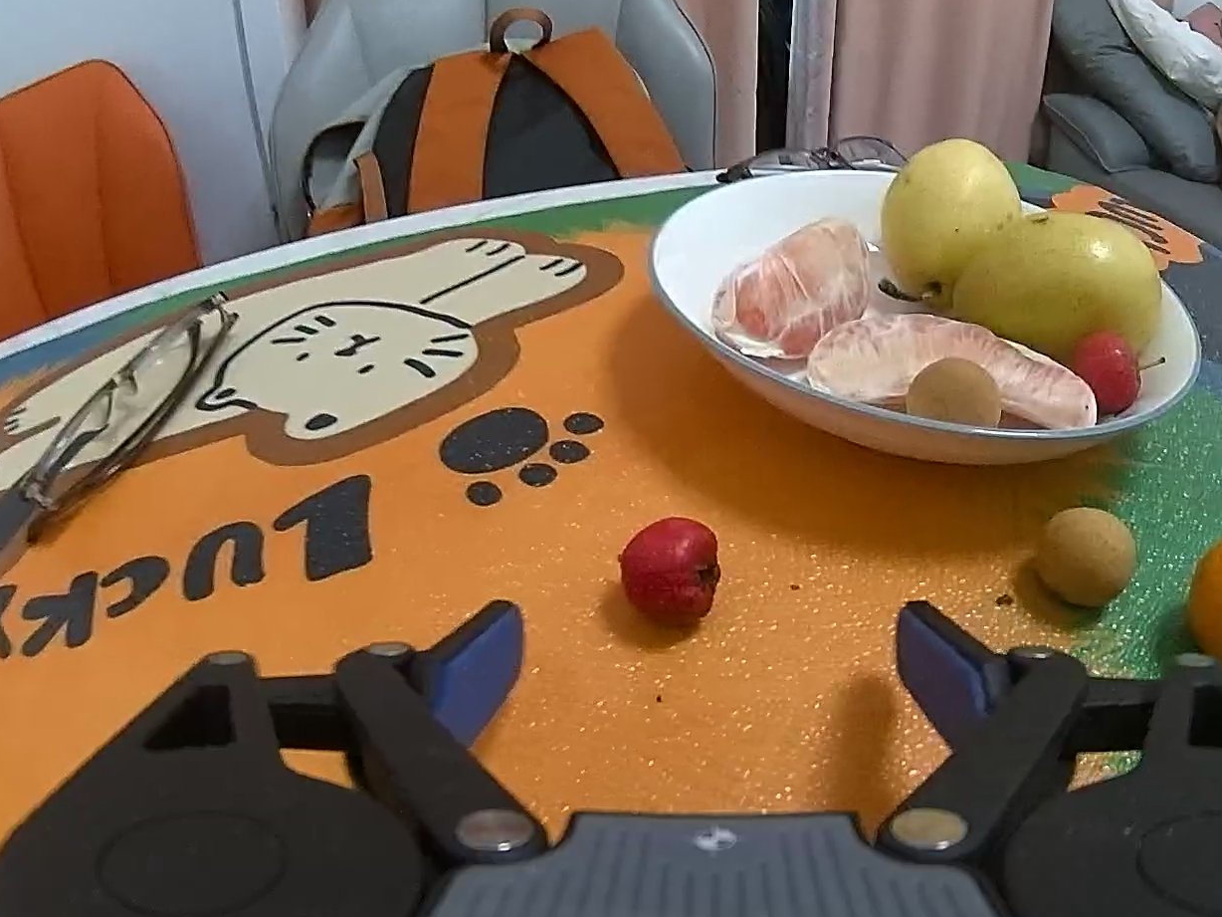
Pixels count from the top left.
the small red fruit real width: 24 millimetres
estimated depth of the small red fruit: 166 millimetres
